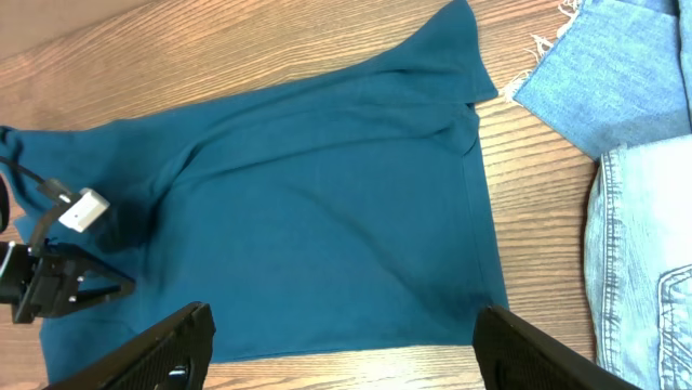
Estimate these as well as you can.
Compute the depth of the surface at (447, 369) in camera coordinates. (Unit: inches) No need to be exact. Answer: About 15in.
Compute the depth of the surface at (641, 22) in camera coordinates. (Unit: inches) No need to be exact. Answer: The depth is 13in.
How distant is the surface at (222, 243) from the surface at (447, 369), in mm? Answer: ~314mm
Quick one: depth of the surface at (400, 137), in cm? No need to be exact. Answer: It's 40cm away.
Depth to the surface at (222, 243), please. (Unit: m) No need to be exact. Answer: 0.47m from the camera.
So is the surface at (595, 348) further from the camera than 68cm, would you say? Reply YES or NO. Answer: NO
